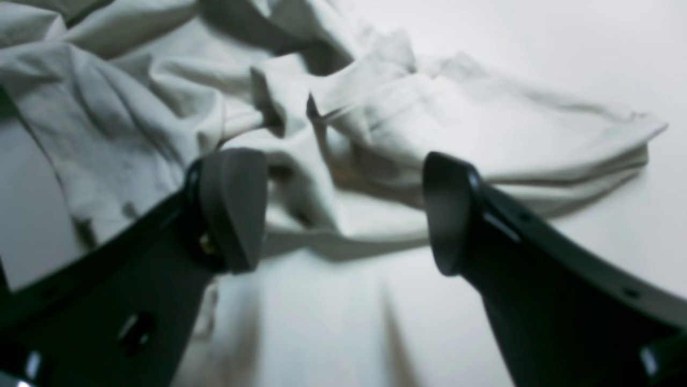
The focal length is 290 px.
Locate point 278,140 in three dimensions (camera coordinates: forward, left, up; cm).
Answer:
(16.7, 3.7, 3.0)

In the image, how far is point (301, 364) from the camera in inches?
6.33

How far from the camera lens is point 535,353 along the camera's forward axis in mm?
63

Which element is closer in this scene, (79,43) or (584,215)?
(584,215)

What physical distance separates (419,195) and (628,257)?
119 millimetres

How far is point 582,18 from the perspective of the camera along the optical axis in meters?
0.218

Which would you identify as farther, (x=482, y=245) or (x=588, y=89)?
(x=588, y=89)

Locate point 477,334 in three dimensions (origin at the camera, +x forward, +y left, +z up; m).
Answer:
(0.157, -0.071, -0.075)

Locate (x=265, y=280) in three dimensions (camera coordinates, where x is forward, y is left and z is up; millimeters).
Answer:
(176, 47, -52)

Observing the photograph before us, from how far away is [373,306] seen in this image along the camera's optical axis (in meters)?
0.166

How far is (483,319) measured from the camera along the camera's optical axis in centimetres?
15.9

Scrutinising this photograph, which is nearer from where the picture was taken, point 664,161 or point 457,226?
point 457,226

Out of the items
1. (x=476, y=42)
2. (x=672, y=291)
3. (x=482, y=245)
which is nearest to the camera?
(x=482, y=245)

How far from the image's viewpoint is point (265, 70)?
17.4 centimetres

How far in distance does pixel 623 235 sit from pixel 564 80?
0.355 ft

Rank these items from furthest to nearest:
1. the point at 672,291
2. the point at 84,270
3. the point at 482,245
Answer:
the point at 672,291, the point at 482,245, the point at 84,270

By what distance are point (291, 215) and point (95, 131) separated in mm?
153

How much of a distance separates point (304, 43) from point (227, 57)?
0.197ft

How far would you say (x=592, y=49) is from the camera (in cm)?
20.8

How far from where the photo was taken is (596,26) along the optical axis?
215mm

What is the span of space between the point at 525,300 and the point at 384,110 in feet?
0.363

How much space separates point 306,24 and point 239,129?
0.085 m

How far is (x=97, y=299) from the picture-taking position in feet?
0.172
